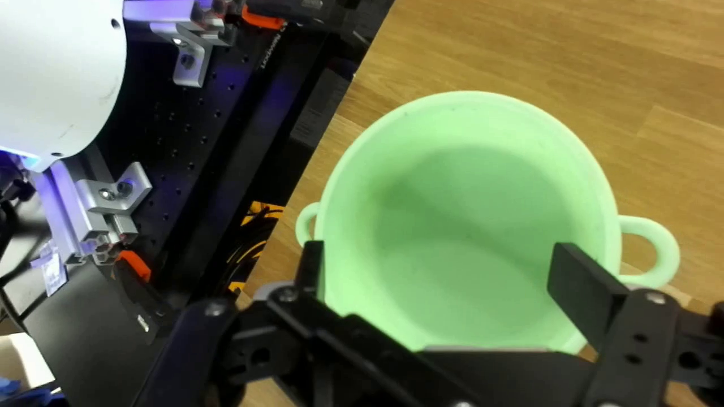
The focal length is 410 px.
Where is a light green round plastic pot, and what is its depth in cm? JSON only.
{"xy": [468, 184], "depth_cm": 25.4}
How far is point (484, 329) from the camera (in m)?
0.24
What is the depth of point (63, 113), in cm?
32.0
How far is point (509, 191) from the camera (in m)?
0.24
